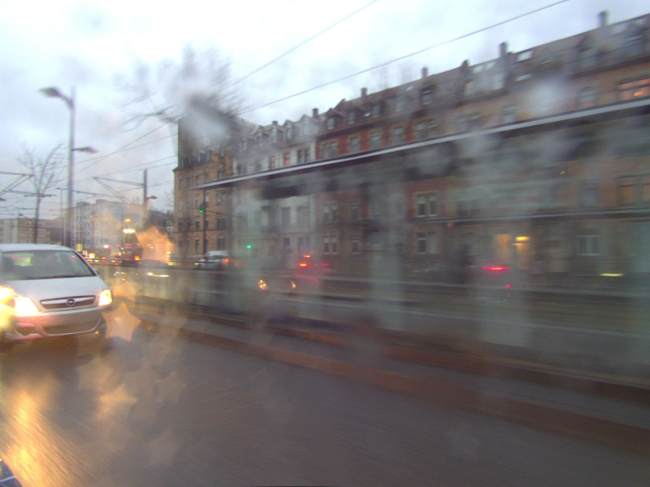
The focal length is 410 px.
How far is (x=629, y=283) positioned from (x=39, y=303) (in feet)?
25.7

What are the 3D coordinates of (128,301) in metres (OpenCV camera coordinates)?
(-4.65, 1.34, 9.32)

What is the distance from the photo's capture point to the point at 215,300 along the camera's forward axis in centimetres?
740

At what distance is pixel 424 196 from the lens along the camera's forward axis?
130 feet

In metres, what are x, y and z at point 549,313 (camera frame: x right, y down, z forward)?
(2.23, 0.68, 4.22)

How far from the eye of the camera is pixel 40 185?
16891 millimetres

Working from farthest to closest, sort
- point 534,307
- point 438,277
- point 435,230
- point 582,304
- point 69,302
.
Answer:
point 435,230, point 438,277, point 69,302, point 534,307, point 582,304

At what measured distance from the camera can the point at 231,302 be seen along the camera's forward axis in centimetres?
859

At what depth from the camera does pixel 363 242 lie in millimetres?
43495

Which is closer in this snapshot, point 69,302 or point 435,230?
point 69,302

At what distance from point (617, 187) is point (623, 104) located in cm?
71

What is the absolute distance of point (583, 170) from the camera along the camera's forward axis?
160 inches

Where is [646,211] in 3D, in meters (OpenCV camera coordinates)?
(2.92, -0.28, 3.93)

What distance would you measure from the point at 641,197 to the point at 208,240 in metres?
59.8

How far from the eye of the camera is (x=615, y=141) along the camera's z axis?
4725 mm

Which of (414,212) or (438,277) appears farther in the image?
(414,212)

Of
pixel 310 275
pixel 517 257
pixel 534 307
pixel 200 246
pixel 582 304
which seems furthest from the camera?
pixel 200 246

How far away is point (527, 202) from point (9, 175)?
39.4 meters

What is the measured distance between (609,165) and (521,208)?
33.5 metres

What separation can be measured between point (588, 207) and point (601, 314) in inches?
39.4

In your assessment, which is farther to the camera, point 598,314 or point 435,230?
point 435,230

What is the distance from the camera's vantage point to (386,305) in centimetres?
1160

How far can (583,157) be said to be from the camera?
4055mm
